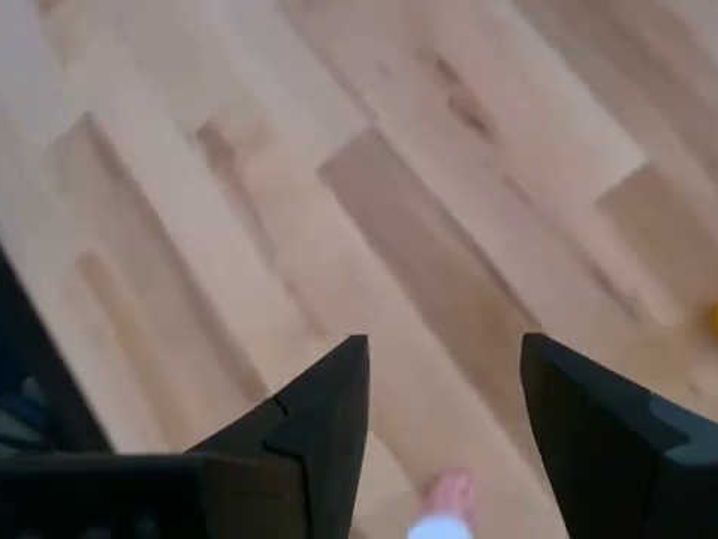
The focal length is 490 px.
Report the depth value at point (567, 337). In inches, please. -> 8.6 inches
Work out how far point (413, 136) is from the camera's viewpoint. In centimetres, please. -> 24.7 centimetres
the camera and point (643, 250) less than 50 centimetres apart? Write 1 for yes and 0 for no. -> 1
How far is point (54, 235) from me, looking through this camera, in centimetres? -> 30.3 centimetres
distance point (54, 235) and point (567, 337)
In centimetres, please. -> 29.4 centimetres
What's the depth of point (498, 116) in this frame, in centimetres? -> 23.6 centimetres
